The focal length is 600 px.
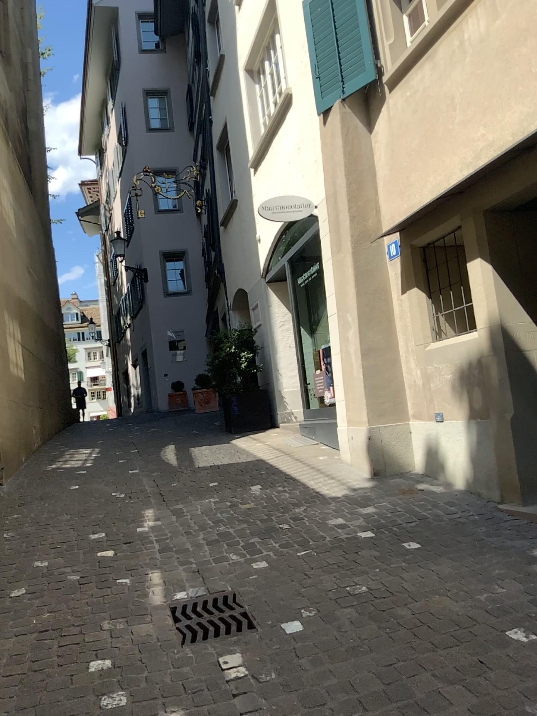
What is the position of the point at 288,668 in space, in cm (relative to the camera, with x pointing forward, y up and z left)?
(248, -130, -8)

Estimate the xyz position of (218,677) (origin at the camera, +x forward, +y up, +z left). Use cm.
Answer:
(246, -133, 21)

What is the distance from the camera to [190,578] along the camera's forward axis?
3475mm

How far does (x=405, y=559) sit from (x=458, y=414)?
5.39 ft

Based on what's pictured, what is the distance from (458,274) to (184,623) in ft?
10.9

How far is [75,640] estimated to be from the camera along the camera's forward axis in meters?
2.82

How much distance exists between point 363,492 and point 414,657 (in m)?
2.54

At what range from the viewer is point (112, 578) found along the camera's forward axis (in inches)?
139

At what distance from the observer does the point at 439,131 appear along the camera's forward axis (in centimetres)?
470

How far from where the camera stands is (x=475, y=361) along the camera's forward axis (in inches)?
177

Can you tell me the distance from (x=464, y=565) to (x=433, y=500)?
124 centimetres

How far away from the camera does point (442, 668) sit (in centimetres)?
234

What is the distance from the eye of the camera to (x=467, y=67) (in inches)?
172

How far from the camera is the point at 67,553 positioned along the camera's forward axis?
158 inches

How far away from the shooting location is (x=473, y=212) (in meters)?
4.48

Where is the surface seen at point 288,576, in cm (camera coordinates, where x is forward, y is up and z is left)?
(339, -125, -11)

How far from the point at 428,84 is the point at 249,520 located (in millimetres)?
3781
